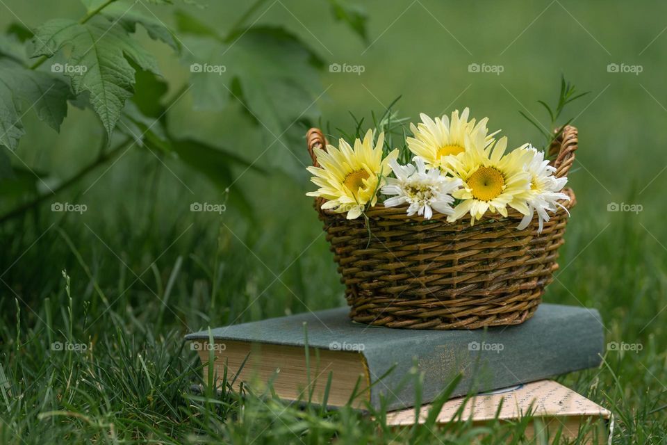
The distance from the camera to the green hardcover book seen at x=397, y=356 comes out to 0.69 m.
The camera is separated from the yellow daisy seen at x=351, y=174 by 0.72 m.
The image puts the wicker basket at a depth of 0.71 m.
